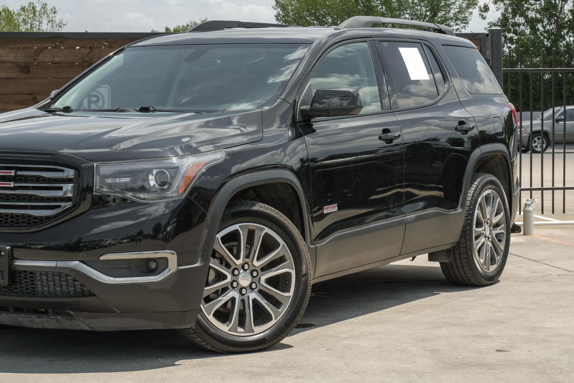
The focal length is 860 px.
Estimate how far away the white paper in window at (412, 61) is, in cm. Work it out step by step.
Opposite edges: (407, 47), (421, 80)
Actual size ≈ 26.1 cm
Size in pixels = √((421 − 407)² + (80 − 47)²) = 36 px
Depth = focal length × actual size ÷ size in pixels = 860 × 26.1 ÷ 36 = 623.5 cm
